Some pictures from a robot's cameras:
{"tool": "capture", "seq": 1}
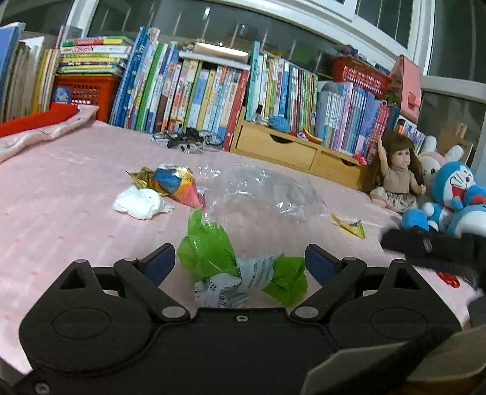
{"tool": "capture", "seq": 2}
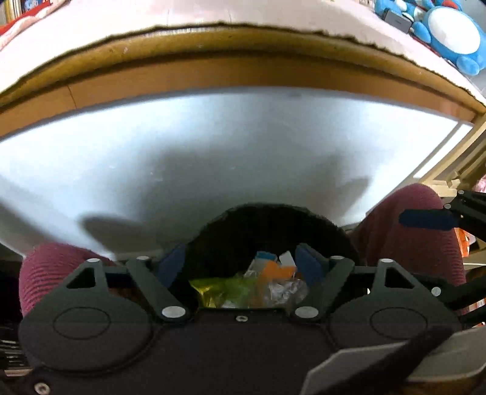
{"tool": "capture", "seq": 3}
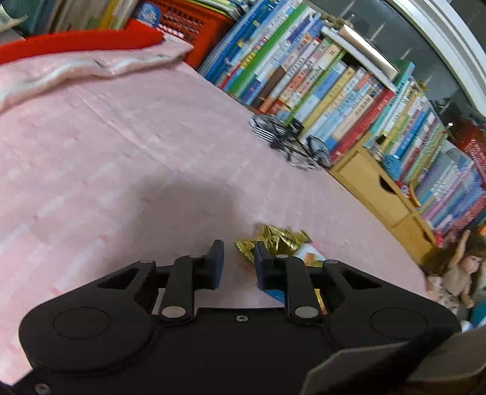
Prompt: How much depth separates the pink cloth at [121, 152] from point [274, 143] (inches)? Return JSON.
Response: {"result_in": 7.2}

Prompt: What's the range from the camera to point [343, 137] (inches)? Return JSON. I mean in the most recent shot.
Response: {"result_in": 17.6}

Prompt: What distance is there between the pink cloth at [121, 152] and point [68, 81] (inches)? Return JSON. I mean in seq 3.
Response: {"result_in": 5.2}

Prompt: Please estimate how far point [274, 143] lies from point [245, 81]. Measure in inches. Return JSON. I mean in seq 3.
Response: {"result_in": 7.1}

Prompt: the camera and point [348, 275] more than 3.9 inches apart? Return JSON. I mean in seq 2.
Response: {"result": false}

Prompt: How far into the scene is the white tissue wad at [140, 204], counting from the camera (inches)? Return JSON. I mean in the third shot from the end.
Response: {"result_in": 8.7}

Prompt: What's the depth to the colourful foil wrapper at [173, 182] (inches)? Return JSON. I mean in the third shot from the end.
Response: {"result_in": 10.3}

